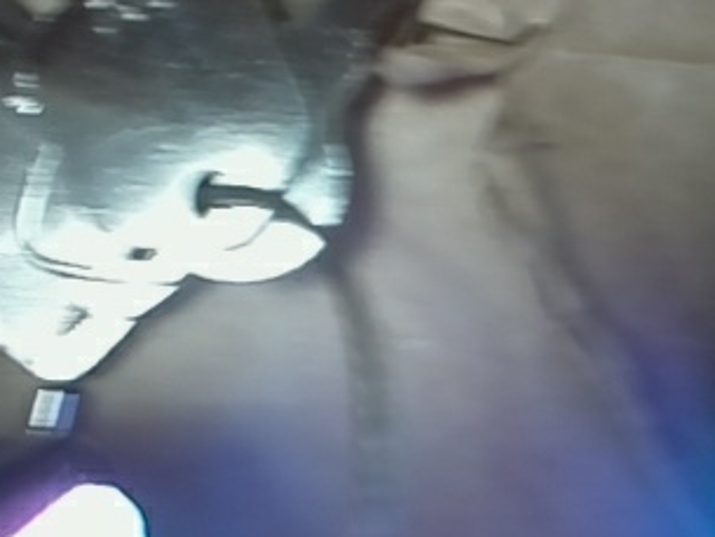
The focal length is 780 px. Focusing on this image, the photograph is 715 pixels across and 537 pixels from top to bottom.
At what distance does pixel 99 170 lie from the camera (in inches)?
2.90

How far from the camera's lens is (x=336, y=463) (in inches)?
2.92

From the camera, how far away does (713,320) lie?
2.69 inches

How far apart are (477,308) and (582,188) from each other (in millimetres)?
15

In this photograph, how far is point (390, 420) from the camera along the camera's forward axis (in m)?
0.073

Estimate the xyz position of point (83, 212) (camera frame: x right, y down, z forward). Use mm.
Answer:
(-26, -5, 74)

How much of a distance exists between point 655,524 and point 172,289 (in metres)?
0.050

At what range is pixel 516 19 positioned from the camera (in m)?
0.071

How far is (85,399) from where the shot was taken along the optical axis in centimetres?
7.8

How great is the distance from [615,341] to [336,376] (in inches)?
1.03

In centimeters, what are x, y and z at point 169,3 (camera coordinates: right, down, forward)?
(-1.8, -2.5, 7.2)

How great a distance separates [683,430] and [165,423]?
0.049 metres

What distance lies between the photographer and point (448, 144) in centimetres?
7.2

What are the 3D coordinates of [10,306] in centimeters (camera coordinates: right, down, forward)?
(-3.4, 0.4, 7.7)

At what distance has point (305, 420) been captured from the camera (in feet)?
0.245

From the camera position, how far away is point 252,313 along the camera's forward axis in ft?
0.248
